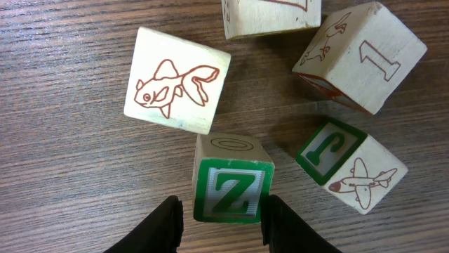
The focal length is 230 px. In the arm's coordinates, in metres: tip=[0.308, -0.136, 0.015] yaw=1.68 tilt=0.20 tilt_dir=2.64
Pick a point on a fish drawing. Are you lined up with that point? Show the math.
Fish drawing: pixel (169, 83)
Spot straight below the gripper: (223, 207)
Error right in the picture: about -0.019 m
Error up in the picture: about 0.051 m
Picture right, in the arm's axes = (cos(yaw), sin(yaw)) = (cos(1.68), sin(1.68)) = (-0.109, 0.994)
Picture up, in the arm's axes = (-sin(yaw), cos(yaw)) = (-0.994, -0.109)
Move = error right * picture right + error up * picture up = -0.019 * (-0.109, 0.994) + 0.051 * (-0.994, -0.109) = (-0.049, -0.024) m
Target = tip + move = (0.308, -0.136) + (-0.049, -0.024) = (0.259, -0.160) m
Distance to move = sqrt((-0.049)^2 + (-0.024)^2) = 0.055 m
Lined up (within 0.02 m)? 0.055 >= 0.02, so no
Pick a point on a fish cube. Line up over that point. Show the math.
Fish cube: pixel (178, 67)
Spot straight below the gripper: (223, 207)
Error right in the picture: about -0.015 m
Error up in the picture: about 0.057 m
Picture right, in the arm's axes = (cos(yaw), sin(yaw)) = (cos(1.68), sin(1.68)) = (-0.109, 0.994)
Picture up, in the arm's axes = (-sin(yaw), cos(yaw)) = (-0.994, -0.109)
Move = error right * picture right + error up * picture up = -0.015 * (-0.109, 0.994) + 0.057 * (-0.994, -0.109) = (-0.055, -0.021) m
Target = tip + move = (0.308, -0.136) + (-0.055, -0.021) = (0.253, -0.157) m
Distance to move = sqrt((-0.055)^2 + (-0.021)^2) = 0.059 m
Lined up to begin with (within 0.02 m)? 0.059 >= 0.02, so no
